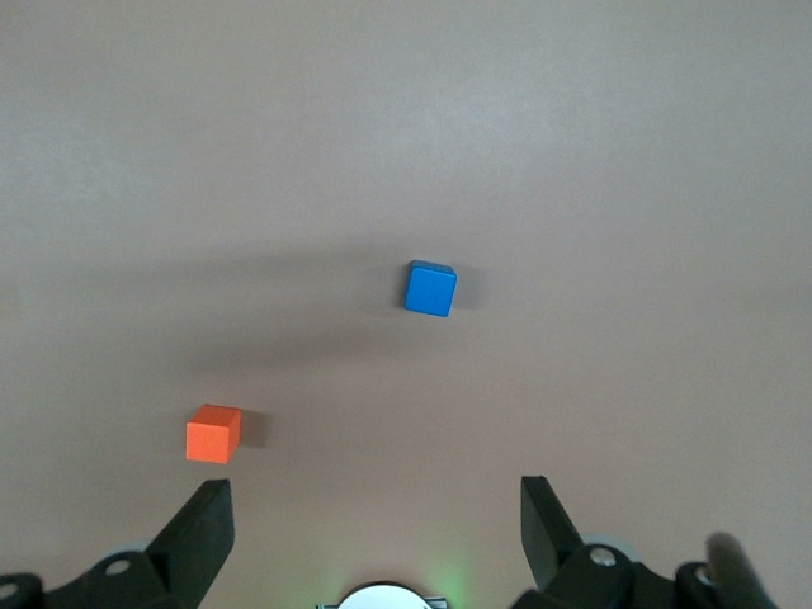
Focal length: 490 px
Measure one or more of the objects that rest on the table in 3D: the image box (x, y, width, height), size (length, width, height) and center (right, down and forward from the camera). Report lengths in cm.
- blue cube: [405, 260, 52, 57], [5.3, 5.1, 4.9], [2.7, -2.1, 56.3] cm

